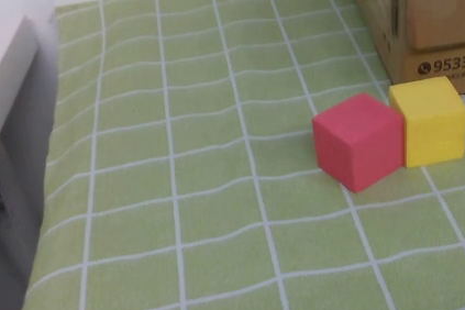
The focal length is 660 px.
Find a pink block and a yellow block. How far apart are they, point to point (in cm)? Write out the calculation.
Pink block: pixel (357, 134), depth ≈ 37.3 cm
Yellow block: pixel (431, 104), depth ≈ 38.8 cm
Offset across the image ≈ 4.8 cm
Depth offset = 38.8 - 37.3 = 1.5 cm
Straight-line distance = sqrt(offset across the image^2 + depth offset^2) = sqrt(4.8^2 + 1.5^2) = 5.0 cm
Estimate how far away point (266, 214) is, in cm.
38.3
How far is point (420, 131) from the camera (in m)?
0.387
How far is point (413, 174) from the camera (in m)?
0.400
